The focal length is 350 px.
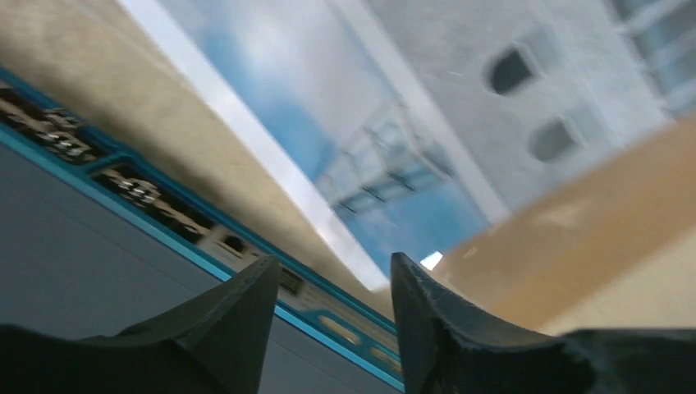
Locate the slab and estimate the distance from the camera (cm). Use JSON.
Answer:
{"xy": [82, 271], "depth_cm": 17.6}

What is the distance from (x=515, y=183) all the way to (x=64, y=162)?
0.210m

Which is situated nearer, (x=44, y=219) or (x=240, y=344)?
(x=240, y=344)

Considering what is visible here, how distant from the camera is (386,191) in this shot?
0.180 m

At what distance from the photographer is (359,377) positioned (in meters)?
0.183

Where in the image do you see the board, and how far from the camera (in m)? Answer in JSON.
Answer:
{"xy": [591, 205], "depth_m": 0.170}

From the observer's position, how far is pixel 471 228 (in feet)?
0.598

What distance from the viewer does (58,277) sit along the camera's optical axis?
7.08 inches

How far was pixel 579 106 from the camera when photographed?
0.153 metres

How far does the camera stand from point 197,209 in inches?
7.45

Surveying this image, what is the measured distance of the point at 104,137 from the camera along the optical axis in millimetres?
187

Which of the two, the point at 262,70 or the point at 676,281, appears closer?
the point at 262,70

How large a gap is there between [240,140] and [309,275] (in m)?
0.084

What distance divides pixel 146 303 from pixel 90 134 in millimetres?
93

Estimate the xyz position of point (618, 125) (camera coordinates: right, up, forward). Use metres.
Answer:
(0.117, 0.033, 0.154)

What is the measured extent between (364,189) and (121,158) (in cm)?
12.8

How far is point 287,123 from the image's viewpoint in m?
0.173

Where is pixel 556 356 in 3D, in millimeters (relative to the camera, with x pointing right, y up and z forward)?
(21, -16, 35)
